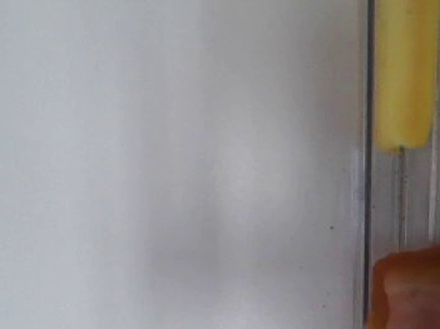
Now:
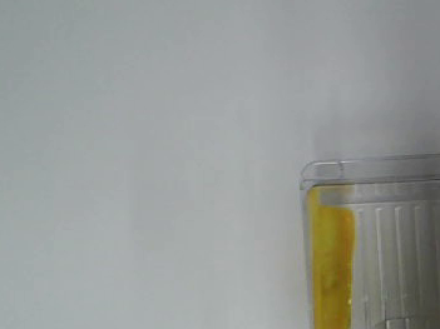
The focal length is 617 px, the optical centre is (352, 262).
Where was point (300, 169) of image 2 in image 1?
out of view
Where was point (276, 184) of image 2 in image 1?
out of view
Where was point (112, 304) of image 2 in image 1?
out of view
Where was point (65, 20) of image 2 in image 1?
out of view
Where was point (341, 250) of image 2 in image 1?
out of view
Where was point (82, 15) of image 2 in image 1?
out of view
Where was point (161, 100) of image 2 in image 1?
out of view
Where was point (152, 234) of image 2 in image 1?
out of view
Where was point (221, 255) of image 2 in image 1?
out of view
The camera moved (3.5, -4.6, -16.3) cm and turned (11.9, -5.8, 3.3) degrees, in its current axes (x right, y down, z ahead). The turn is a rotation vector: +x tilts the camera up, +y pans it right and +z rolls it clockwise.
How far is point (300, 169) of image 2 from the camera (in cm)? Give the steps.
Match in image 1: out of view, so can't triangulate
Estimated depth: about 35.2 cm
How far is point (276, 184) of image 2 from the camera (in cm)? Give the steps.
Match in image 1: out of view, so can't triangulate
Estimated depth: about 35.2 cm
